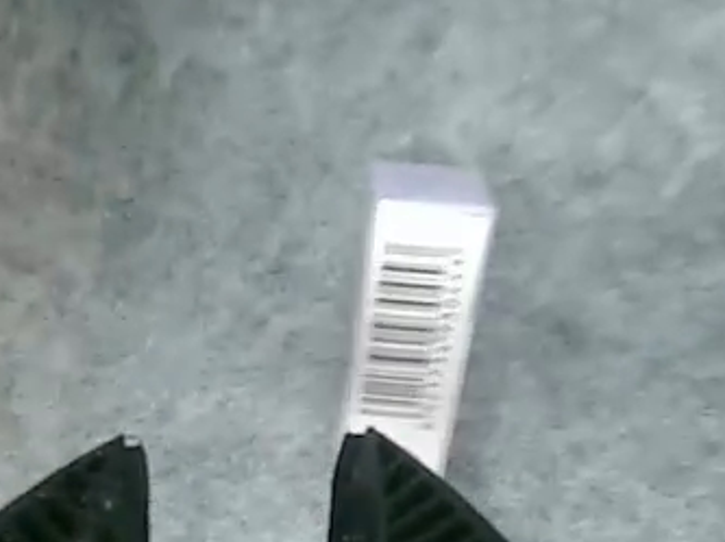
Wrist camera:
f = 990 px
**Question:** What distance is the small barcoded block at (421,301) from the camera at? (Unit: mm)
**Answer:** About 139 mm.

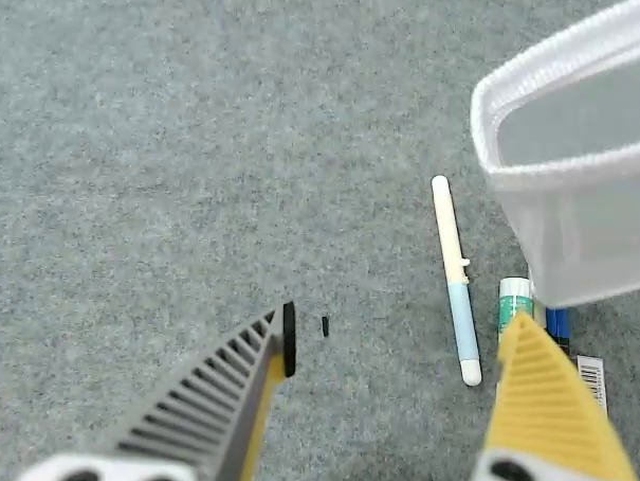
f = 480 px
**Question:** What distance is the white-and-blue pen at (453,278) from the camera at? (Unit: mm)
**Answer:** About 320 mm.

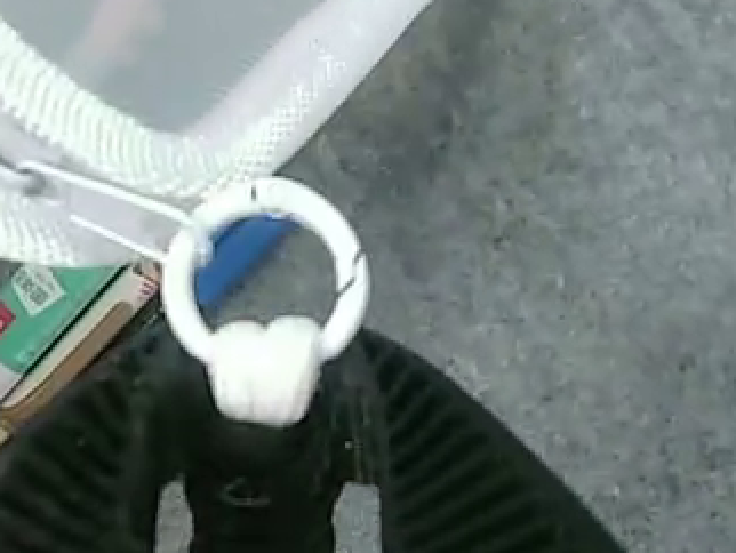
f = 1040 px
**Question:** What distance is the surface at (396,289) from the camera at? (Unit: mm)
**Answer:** About 296 mm.

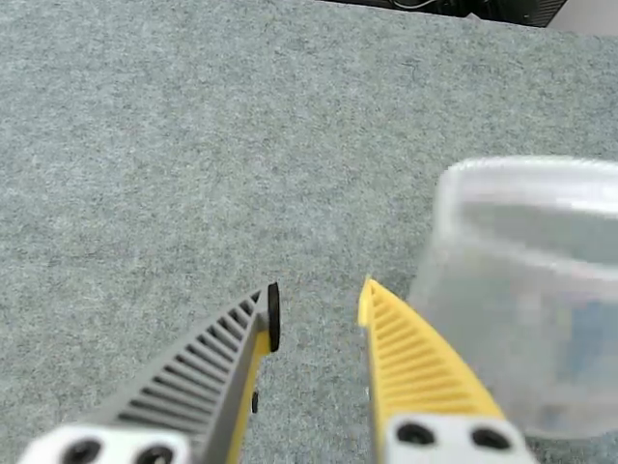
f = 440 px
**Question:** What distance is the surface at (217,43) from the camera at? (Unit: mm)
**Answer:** About 414 mm.

